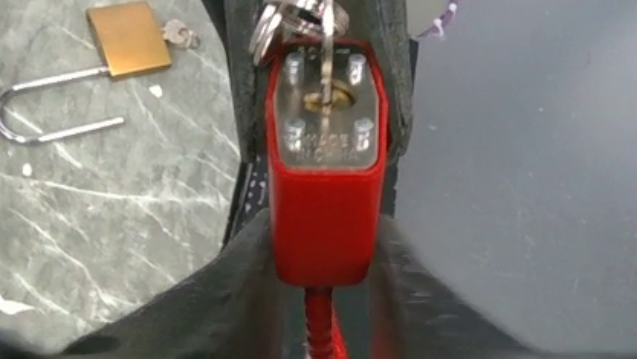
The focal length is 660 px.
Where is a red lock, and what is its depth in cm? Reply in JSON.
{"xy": [324, 136], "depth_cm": 10.1}
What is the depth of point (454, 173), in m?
0.566
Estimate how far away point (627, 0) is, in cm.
80.6
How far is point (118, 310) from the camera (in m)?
0.408
